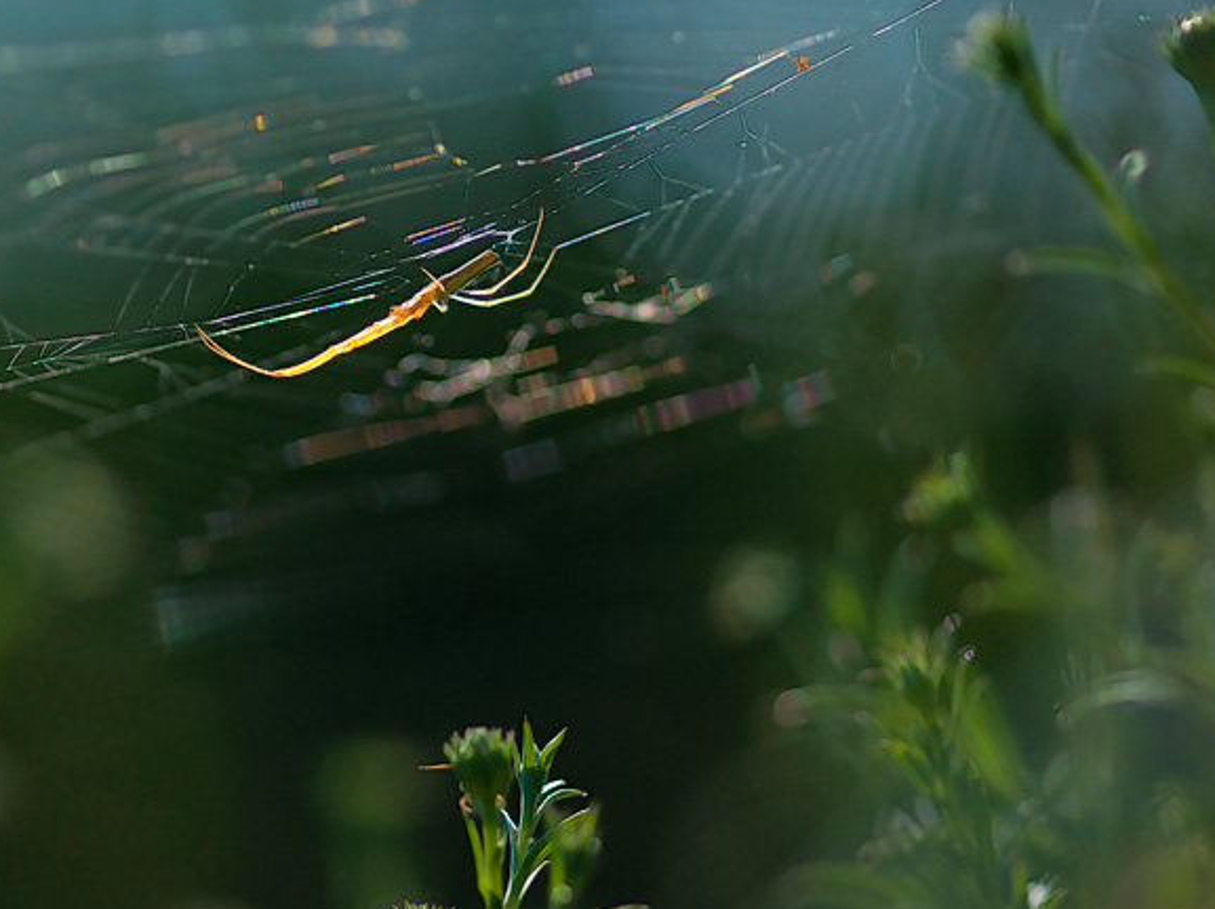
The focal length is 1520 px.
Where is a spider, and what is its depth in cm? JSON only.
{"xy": [417, 304], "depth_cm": 12.5}
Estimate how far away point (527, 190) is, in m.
0.145
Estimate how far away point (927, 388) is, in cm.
17.8
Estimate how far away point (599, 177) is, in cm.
14.0
